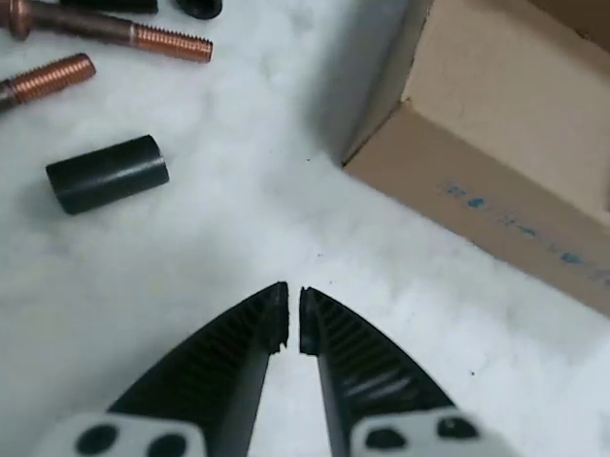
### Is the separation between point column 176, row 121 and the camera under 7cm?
No.

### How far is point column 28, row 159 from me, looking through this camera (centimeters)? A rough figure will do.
14

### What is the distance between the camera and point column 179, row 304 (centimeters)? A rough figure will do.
14

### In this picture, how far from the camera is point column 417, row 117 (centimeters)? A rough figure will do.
13

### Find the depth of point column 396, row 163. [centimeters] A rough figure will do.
16

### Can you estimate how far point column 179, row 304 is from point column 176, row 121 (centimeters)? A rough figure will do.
6

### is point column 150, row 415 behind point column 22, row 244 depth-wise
No.

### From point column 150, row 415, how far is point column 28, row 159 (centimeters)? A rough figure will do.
10

